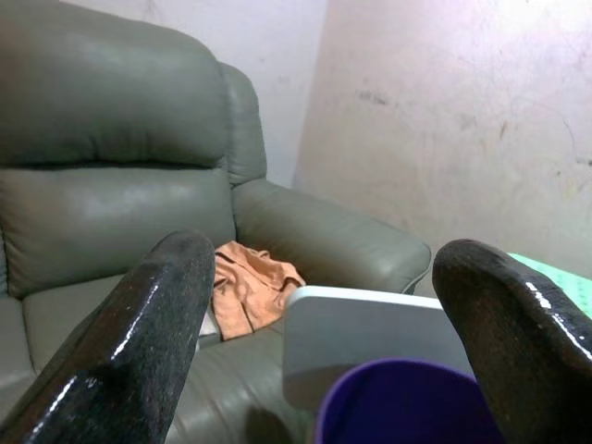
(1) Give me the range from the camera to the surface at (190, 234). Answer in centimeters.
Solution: about 9.6 cm
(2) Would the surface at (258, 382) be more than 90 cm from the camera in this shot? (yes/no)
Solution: no
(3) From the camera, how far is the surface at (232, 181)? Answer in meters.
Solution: about 1.051 m
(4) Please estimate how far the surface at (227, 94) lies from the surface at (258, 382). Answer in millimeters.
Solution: about 764 mm
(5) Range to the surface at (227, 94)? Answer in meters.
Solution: about 1.036 m
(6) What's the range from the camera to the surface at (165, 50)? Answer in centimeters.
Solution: about 87.8 cm
